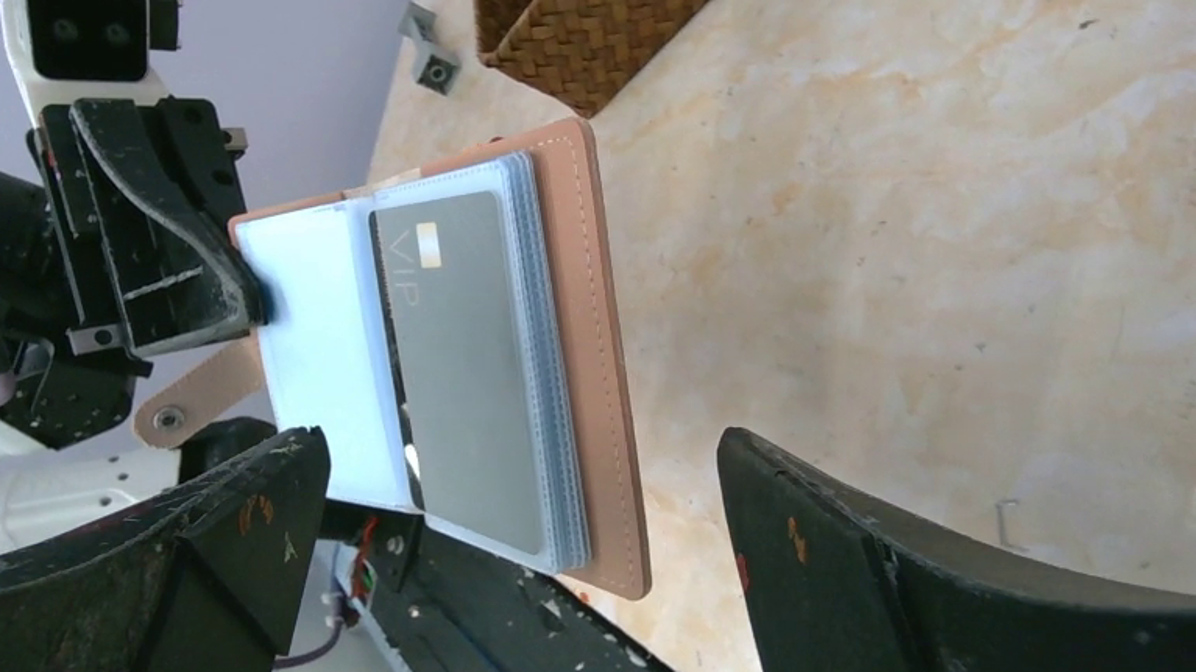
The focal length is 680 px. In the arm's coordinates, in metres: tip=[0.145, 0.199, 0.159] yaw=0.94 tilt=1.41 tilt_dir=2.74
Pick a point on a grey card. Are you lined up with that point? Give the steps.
Grey card: pixel (440, 242)
Going straight down, the gripper lands at: (538, 445)
Error right in the image: about -0.004 m
Error up in the image: about 0.046 m
Image right, in the arm's axes = (cos(yaw), sin(yaw)) = (cos(0.94), sin(0.94)) = (0.590, 0.808)
Image up, in the arm's axes = (-sin(yaw), cos(yaw)) = (-0.808, 0.590)
Move = error right * image right + error up * image up = -0.004 * (0.590, 0.808) + 0.046 * (-0.808, 0.590) = (-0.040, 0.024) m
New position = tip + move = (0.145, 0.199) + (-0.040, 0.024) = (0.105, 0.223) m
Distance to move = sqrt((-0.040)^2 + 0.024^2) = 0.047 m
Lined up (within 0.02 m)? 0.047 >= 0.02, so no
